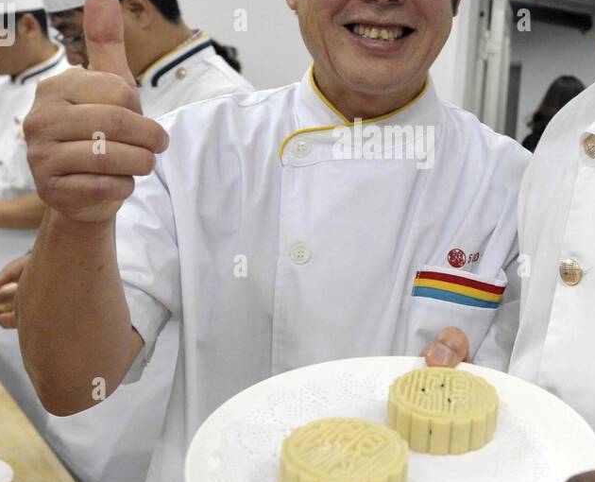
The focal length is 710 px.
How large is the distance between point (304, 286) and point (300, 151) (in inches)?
10.3

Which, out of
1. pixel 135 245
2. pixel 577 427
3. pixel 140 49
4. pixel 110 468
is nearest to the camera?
pixel 577 427

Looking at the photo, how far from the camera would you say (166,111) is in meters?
2.55

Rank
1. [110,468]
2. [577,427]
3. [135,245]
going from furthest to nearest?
[110,468]
[135,245]
[577,427]

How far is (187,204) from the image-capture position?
4.45 feet

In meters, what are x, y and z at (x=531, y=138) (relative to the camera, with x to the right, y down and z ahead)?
(1.67, -0.73, 4.85)

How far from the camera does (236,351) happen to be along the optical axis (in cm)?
141

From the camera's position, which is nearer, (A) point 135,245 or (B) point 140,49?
(A) point 135,245

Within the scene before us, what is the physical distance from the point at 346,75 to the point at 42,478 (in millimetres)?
1153

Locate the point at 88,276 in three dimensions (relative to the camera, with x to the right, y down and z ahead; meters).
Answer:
(-0.30, 0.05, 1.09)

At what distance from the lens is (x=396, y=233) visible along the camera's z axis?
1344mm

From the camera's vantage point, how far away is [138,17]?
256 cm

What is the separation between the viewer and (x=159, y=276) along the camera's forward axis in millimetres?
1320

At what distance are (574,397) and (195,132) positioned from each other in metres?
0.85

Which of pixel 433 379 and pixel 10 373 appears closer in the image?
pixel 433 379

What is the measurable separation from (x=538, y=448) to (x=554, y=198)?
445 millimetres

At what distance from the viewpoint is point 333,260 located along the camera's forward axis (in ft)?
4.37

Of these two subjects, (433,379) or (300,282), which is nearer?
(433,379)

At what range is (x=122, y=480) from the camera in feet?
6.77

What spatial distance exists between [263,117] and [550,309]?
701mm

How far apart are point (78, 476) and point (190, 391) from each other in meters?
0.94

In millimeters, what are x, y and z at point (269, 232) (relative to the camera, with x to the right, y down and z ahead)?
(-50, -18, 1390)

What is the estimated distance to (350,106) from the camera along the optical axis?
4.67ft
